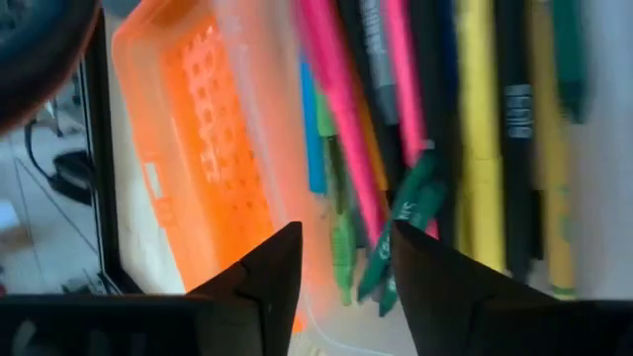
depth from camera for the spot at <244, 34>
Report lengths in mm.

That's 156 millimeters.

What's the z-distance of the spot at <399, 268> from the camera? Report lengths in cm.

It's 9.5 centimeters away.

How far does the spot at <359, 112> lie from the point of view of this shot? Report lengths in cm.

Its depth is about 13.6 centimeters.

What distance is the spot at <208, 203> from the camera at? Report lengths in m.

About 0.258 meters from the camera.

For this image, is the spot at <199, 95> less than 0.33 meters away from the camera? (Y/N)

Y

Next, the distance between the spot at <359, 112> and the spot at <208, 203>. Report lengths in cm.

Looks like 16.8 centimeters.

